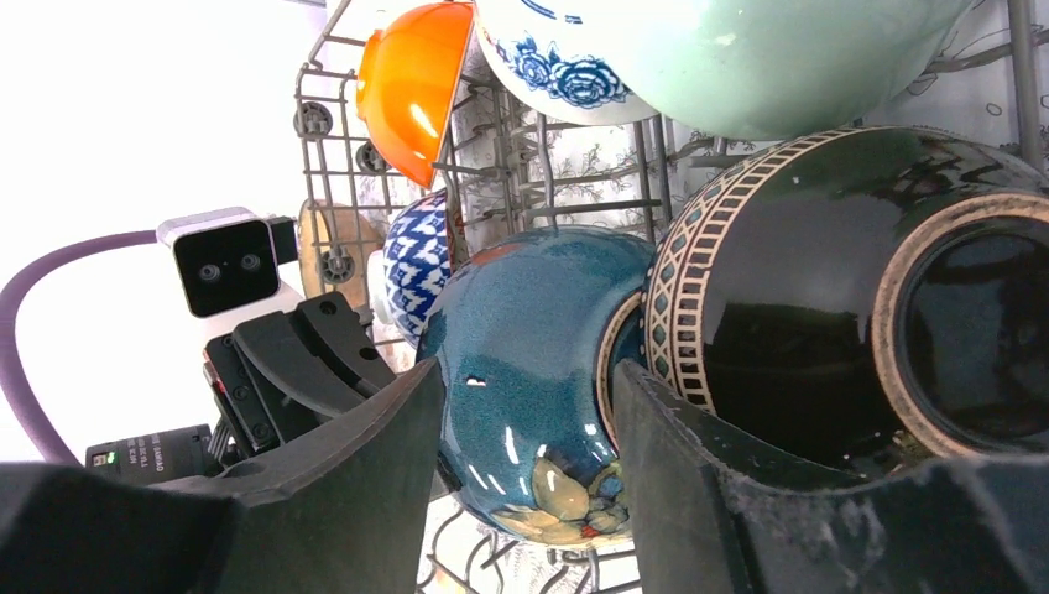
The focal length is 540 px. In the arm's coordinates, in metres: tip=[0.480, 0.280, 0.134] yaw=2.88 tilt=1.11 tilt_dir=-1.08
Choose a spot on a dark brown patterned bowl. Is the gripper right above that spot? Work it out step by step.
Dark brown patterned bowl: pixel (817, 272)
Where the gripper would land: (551, 363)
Offset right in the image: about 0.062 m
Offset up in the image: about 0.030 m
Image right, in the arm's axes = (cos(yaw), sin(yaw)) = (cos(2.88), sin(2.88)) = (-0.966, 0.259)
Image up, in the arm's axes = (-sin(yaw), cos(yaw)) = (-0.259, -0.966)
Move = offset right * image right + offset up * image up = 0.062 * (-0.966, 0.259) + 0.030 * (-0.259, -0.966) = (-0.068, -0.013) m
New position = tip + move = (0.480, 0.280) + (-0.068, -0.013) = (0.412, 0.267) m
Distance to move = sqrt((-0.068)^2 + (-0.013)^2) = 0.069 m
Lined up (within 0.02 m)? 0.069 >= 0.02, so no
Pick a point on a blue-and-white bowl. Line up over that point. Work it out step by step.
Blue-and-white bowl: pixel (415, 260)
Where the gripper would land: (551, 363)
Offset right in the image: about -0.163 m
Offset up in the image: about 0.017 m
Image right, in the arm's axes = (cos(yaw), sin(yaw)) = (cos(2.88), sin(2.88)) = (-0.966, 0.259)
Image up, in the arm's axes = (-sin(yaw), cos(yaw)) = (-0.259, -0.966)
Move = offset right * image right + offset up * image up = -0.163 * (-0.966, 0.259) + 0.017 * (-0.259, -0.966) = (0.153, -0.059) m
New position = tip + move = (0.480, 0.280) + (0.153, -0.059) = (0.633, 0.221) m
Distance to move = sqrt(0.153^2 + (-0.059)^2) = 0.164 m
Lined up already (within 0.02 m)? 0.164 >= 0.02, so no
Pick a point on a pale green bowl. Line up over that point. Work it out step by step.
Pale green bowl: pixel (742, 50)
Where the gripper would land: (551, 363)
Offset right in the image: about 0.034 m
Offset up in the image: about 0.083 m
Image right, in the arm's axes = (cos(yaw), sin(yaw)) = (cos(2.88), sin(2.88)) = (-0.966, 0.259)
Image up, in the arm's axes = (-sin(yaw), cos(yaw)) = (-0.259, -0.966)
Move = offset right * image right + offset up * image up = 0.034 * (-0.966, 0.259) + 0.083 * (-0.259, -0.966) = (-0.054, -0.071) m
New position = tip + move = (0.480, 0.280) + (-0.054, -0.071) = (0.426, 0.209) m
Distance to move = sqrt((-0.054)^2 + (-0.071)^2) = 0.089 m
Lined up already (within 0.02 m)? 0.089 >= 0.02, so no
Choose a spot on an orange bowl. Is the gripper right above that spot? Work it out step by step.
Orange bowl: pixel (415, 81)
Where the gripper would land: (551, 363)
Offset right in the image: about -0.179 m
Offset up in the image: about 0.118 m
Image right, in the arm's axes = (cos(yaw), sin(yaw)) = (cos(2.88), sin(2.88)) = (-0.966, 0.259)
Image up, in the arm's axes = (-sin(yaw), cos(yaw)) = (-0.259, -0.966)
Move = offset right * image right + offset up * image up = -0.179 * (-0.966, 0.259) + 0.118 * (-0.259, -0.966) = (0.142, -0.160) m
New position = tip + move = (0.480, 0.280) + (0.142, -0.160) = (0.622, 0.120) m
Distance to move = sqrt(0.142^2 + (-0.160)^2) = 0.214 m
Lined up (within 0.02 m)? 0.214 >= 0.02, so no
